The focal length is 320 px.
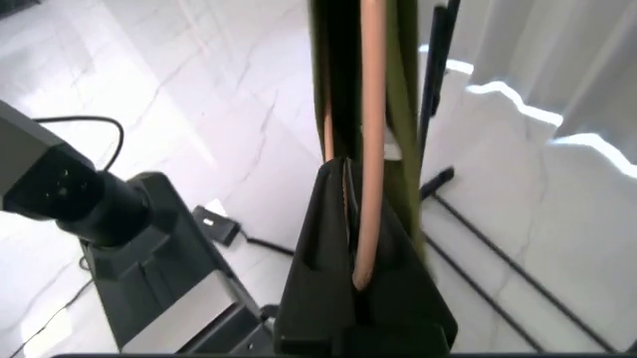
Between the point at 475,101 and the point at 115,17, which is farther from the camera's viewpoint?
the point at 115,17

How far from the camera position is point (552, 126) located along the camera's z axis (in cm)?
124.3

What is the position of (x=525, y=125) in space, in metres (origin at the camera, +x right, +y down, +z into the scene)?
(0.840, -0.214, 1.278)

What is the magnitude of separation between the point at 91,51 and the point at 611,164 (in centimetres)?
291.9

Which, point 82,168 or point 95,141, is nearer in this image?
point 82,168

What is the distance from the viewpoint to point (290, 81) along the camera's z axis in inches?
63.71

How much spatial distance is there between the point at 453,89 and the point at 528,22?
37.3cm

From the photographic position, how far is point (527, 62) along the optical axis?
122.5 centimetres

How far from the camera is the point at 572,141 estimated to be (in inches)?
47.19

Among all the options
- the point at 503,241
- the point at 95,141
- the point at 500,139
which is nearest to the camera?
the point at 503,241

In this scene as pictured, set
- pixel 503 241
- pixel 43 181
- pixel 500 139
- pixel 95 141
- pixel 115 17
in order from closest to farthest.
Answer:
pixel 43 181 → pixel 503 241 → pixel 500 139 → pixel 95 141 → pixel 115 17

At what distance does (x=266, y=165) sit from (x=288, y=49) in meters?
0.748

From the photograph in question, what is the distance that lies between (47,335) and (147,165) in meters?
0.756

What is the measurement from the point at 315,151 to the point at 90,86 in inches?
62.39

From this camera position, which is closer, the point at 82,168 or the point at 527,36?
the point at 82,168

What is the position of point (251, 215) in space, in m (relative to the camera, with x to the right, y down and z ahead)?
(-0.255, 0.143, 1.271)

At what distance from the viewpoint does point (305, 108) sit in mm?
1500

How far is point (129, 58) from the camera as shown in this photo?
2.027 meters

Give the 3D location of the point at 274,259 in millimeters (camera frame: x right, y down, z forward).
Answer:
(-151, 290, 1165)

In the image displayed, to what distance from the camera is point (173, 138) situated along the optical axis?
5.185ft

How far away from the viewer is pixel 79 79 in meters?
2.031

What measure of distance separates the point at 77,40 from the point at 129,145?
1.326 m

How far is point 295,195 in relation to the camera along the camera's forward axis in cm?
128.1
